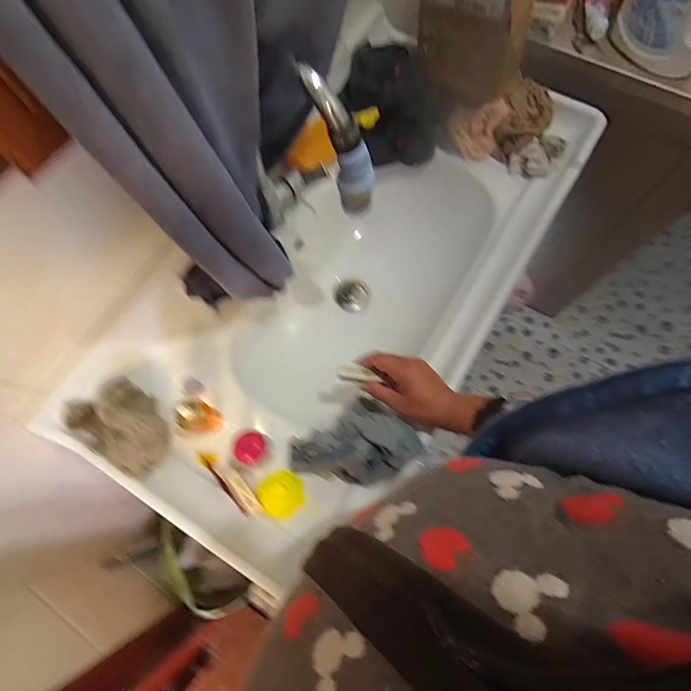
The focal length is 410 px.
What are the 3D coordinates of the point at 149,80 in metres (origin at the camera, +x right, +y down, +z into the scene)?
(-0.131, -0.177, 0.275)

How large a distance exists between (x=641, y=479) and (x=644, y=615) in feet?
0.239

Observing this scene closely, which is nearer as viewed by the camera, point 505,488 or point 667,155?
point 505,488

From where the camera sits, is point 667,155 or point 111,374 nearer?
point 111,374

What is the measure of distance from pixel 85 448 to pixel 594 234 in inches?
51.70

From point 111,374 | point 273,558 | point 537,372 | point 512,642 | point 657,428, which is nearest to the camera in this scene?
point 512,642

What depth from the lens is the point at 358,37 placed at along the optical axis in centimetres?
73.4

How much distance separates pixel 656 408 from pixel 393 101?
664 mm

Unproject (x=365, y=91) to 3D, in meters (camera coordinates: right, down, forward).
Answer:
(0.035, -0.431, 0.699)

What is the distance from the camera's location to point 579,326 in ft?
4.692

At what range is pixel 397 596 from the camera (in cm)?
19.1

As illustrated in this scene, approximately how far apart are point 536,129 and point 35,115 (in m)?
0.713

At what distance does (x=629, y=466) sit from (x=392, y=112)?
68.3 centimetres

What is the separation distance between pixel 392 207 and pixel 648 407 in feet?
2.043

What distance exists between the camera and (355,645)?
0.184 meters

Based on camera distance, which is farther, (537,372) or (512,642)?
(537,372)

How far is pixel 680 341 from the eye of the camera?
4.429ft

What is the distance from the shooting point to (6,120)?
0.252 meters

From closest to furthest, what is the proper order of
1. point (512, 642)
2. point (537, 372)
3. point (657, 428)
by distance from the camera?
point (512, 642), point (657, 428), point (537, 372)

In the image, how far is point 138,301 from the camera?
0.610 m

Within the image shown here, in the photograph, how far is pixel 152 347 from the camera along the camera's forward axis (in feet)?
2.059

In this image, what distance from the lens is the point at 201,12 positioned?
31.0 cm

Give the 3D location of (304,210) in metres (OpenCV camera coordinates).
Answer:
(-0.073, -0.239, 0.730)
